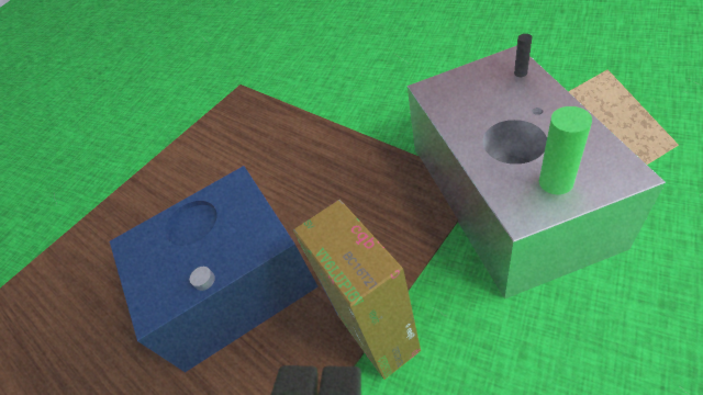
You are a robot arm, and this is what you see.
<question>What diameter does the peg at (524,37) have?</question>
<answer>0.4 inches</answer>
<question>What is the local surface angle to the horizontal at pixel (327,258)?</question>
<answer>0 degrees</answer>
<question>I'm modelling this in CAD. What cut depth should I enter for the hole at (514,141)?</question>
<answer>1.4 inches</answer>
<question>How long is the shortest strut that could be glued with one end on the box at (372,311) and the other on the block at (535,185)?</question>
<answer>2.5 inches</answer>
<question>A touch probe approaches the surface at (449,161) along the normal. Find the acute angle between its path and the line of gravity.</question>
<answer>90 degrees</answer>
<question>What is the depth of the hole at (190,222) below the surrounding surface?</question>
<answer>0.2 inches</answer>
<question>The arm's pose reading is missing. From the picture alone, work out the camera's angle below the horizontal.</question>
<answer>50 degrees</answer>
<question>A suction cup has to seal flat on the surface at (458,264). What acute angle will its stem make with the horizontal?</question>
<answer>90 degrees</answer>
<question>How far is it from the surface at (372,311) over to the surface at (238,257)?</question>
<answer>4.3 inches</answer>
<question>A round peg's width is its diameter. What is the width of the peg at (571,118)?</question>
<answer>0.7 inches</answer>
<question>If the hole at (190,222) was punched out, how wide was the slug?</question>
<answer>1.4 inches</answer>
